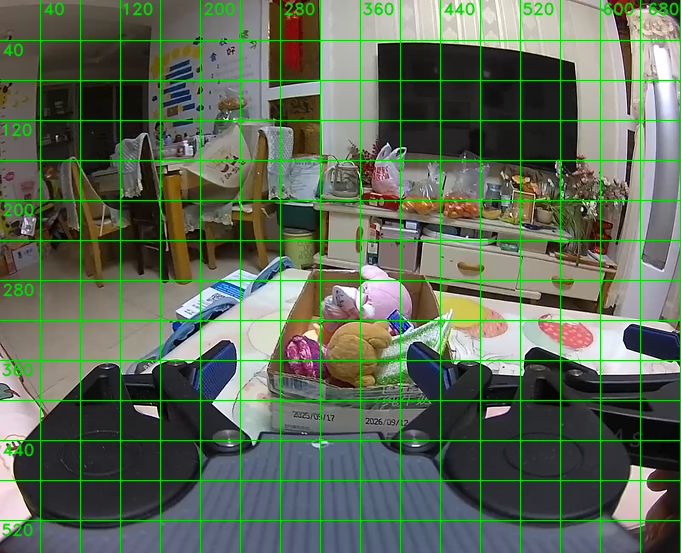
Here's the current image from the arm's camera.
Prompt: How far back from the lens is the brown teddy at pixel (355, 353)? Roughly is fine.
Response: about 0.3 meters

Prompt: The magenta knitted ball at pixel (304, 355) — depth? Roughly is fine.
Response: about 0.4 meters

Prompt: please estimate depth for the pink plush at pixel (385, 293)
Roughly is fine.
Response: about 0.5 meters

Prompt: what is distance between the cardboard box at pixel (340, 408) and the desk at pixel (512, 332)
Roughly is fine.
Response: about 0.4 meters

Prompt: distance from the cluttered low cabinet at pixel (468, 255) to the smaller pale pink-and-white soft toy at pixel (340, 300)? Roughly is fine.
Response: about 1.2 meters

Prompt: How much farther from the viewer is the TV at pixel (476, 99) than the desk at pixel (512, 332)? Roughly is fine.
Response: about 0.8 meters

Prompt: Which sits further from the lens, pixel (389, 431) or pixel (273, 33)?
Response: pixel (273, 33)

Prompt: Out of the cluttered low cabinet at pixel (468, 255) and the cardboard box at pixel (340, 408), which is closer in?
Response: the cardboard box

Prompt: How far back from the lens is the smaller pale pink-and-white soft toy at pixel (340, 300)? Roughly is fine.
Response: about 0.4 meters

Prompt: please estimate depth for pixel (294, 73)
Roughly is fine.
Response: about 1.7 meters

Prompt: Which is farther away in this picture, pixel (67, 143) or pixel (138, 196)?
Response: pixel (67, 143)

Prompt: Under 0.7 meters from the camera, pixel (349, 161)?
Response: no

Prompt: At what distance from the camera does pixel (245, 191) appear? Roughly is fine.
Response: about 1.6 meters

